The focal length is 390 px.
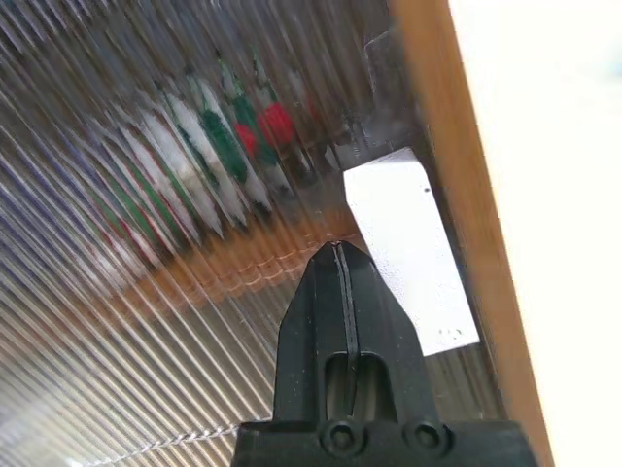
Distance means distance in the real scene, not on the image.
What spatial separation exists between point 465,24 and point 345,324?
0.09m

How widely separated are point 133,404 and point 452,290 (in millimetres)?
159

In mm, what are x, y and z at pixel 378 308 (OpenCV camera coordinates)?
(15, 16, 78)

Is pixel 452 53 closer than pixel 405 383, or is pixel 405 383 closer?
pixel 405 383

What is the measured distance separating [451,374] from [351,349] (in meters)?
0.08

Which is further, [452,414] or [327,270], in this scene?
[452,414]

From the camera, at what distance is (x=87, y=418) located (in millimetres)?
187

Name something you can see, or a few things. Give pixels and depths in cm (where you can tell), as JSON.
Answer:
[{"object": "toy", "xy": [224, 136]}, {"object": "white handle", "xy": [408, 244], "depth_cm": 9.7}]

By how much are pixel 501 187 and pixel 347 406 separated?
0.09 m

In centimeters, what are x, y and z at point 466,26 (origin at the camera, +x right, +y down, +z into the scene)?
(4.6, -5.8, 10.8)

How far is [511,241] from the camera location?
131 millimetres

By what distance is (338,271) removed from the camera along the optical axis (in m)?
0.09

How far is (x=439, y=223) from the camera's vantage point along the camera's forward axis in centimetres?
9.6

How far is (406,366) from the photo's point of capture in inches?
2.66

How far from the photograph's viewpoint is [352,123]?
0.362 feet

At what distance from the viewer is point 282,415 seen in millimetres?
63

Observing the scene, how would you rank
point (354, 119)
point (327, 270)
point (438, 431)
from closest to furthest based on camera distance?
point (438, 431) → point (327, 270) → point (354, 119)

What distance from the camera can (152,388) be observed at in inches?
6.89
